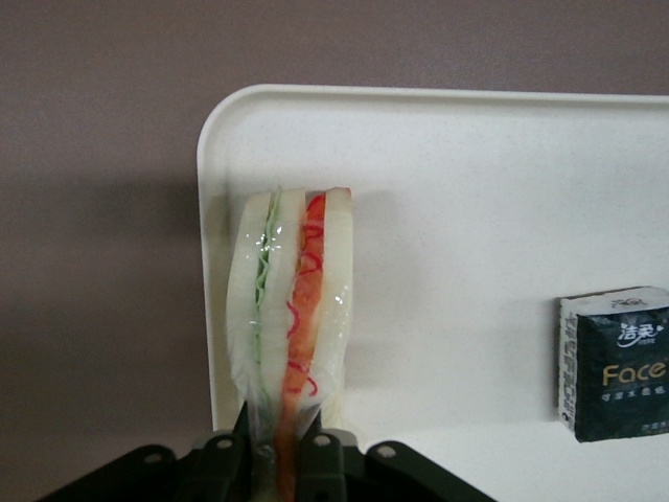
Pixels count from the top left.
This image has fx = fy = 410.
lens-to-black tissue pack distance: 20 cm
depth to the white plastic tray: 21 cm
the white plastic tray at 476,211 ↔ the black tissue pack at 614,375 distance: 11 cm
